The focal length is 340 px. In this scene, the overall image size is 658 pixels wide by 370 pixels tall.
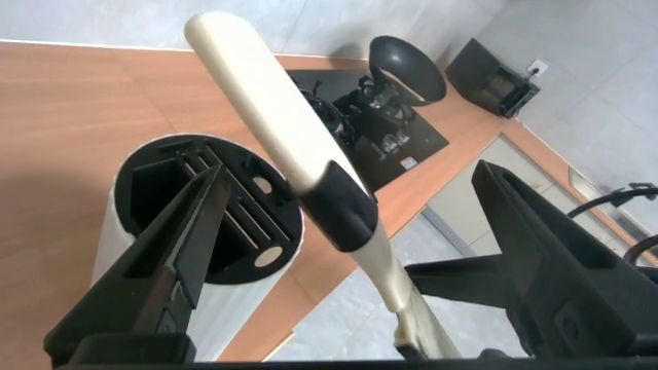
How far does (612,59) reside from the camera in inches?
57.81

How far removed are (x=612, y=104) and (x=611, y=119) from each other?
7.0cm

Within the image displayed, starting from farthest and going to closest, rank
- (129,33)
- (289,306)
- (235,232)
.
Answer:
(129,33) → (289,306) → (235,232)

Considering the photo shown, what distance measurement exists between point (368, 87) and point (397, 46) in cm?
27.5

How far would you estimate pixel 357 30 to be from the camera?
1.036 m

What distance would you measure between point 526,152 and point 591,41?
0.562 metres

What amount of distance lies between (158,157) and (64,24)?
0.490 m

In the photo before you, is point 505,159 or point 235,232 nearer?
point 235,232

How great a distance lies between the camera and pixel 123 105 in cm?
53.6

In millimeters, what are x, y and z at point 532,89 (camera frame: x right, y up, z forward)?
(981, 484, 1591)

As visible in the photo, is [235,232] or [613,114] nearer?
[235,232]

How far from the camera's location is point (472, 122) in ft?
4.752

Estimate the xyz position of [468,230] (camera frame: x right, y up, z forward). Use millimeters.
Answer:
(896, -256, 2130)

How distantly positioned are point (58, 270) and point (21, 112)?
9.44 inches

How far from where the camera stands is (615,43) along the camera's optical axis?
1.449 m

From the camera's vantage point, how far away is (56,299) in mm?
324

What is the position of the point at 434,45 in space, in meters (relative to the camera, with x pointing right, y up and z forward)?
(0.480, 0.653, 1.498)

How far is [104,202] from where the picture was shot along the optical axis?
412mm

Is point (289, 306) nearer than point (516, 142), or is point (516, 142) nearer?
point (289, 306)

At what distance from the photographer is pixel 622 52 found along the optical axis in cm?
144.5

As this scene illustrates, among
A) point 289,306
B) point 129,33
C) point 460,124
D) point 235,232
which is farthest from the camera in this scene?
point 460,124

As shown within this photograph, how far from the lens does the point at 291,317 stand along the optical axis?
18.19 inches

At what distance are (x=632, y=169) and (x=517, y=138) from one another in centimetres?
53.4
